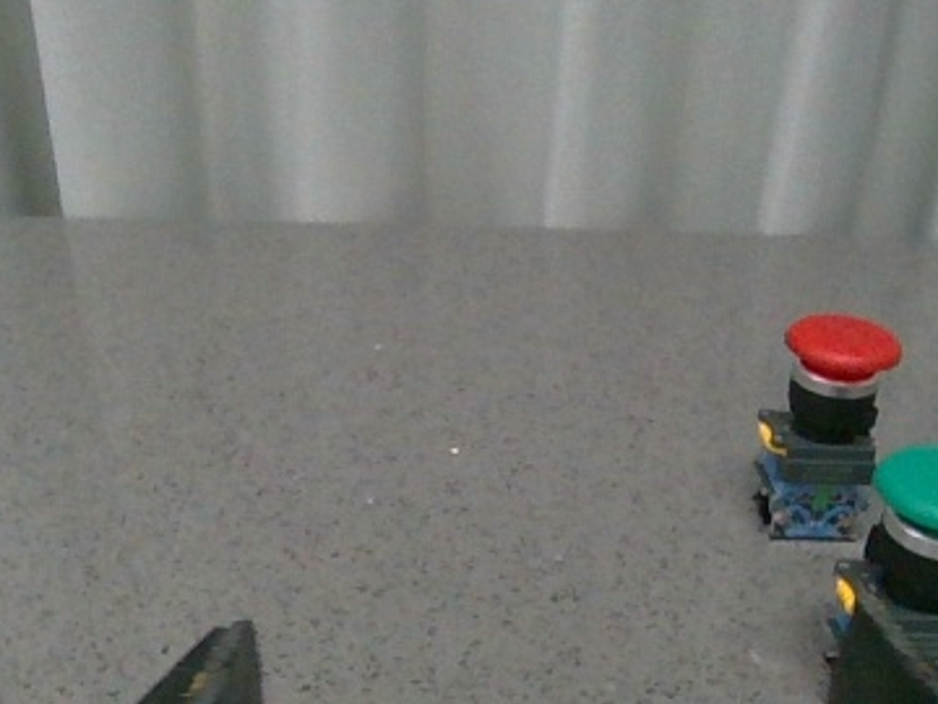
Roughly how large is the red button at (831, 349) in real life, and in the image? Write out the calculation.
Actual size ~ 3.5 cm
Edges: (793, 349), (900, 349)
Apparent size = 900 - 793 = 107 px
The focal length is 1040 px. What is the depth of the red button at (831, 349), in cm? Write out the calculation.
Distance = focal length * actual size / apparent size = 1040 * 3.5 / 107 = 34.0 cm
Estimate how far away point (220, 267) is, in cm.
61.9
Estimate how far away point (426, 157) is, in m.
0.682
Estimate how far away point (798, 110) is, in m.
0.639
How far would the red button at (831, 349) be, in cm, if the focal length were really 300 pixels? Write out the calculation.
Distance = focal length * actual size / apparent size = 300 * 3.5 / 107 = 9.8 cm
